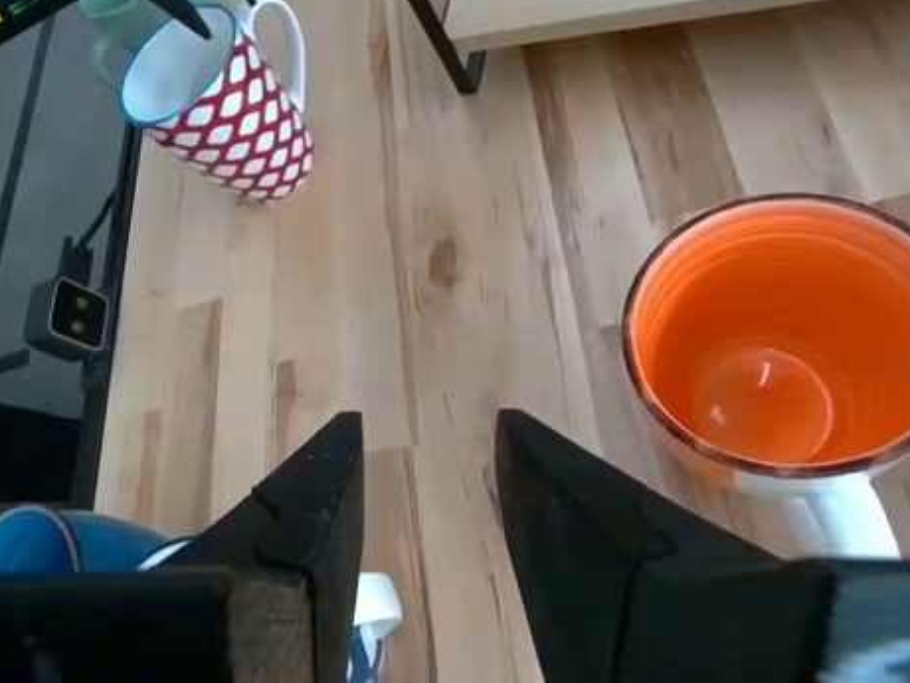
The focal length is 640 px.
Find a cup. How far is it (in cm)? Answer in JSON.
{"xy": [800, 335], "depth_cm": 24.2}
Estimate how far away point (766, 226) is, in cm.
20.4
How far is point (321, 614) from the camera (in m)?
0.064
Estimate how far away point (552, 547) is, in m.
0.079
